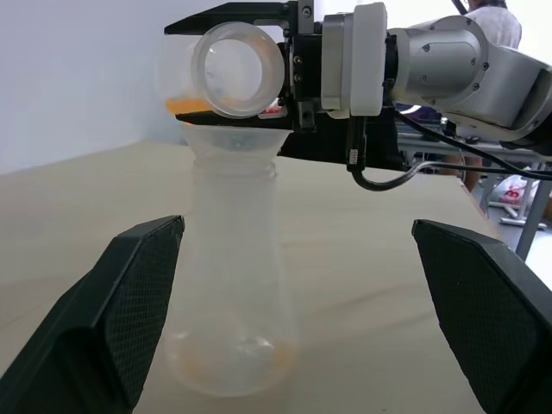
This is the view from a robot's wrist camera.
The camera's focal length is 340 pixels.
In terms of distance to the camera, between the surface at (368, 106) and the surface at (504, 125) the larger belongs to the surface at (504, 125).
In terms of distance to the camera, between the surface at (291, 71) and the surface at (523, 59) the larger belongs to the surface at (523, 59).
In terms of distance to the camera, between the surface at (296, 20) and the surface at (470, 264) the larger belongs to the surface at (296, 20).
The distance from the camera to the surface at (454, 329) comes out to 7.7 cm.
